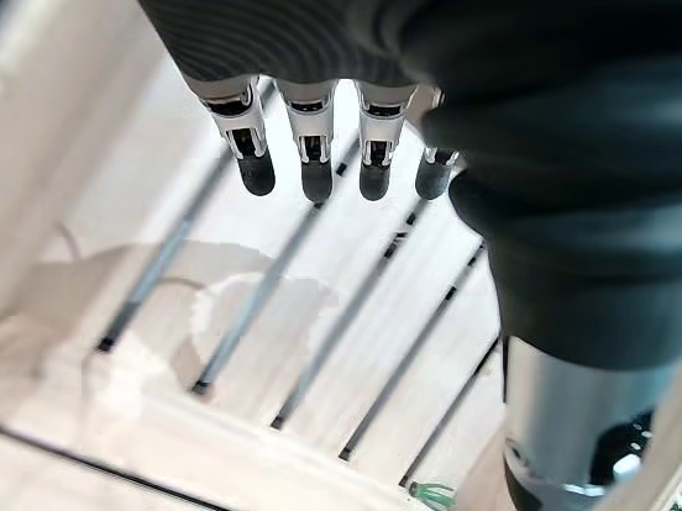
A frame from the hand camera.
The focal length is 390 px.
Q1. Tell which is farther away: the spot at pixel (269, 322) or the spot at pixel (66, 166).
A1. The spot at pixel (269, 322).

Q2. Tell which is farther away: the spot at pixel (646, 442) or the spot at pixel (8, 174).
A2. The spot at pixel (8, 174).

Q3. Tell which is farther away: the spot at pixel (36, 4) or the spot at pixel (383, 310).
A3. The spot at pixel (383, 310).

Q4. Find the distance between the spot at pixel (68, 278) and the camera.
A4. 27.0 centimetres.

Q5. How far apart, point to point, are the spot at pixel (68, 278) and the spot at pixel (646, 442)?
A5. 31.6 centimetres.

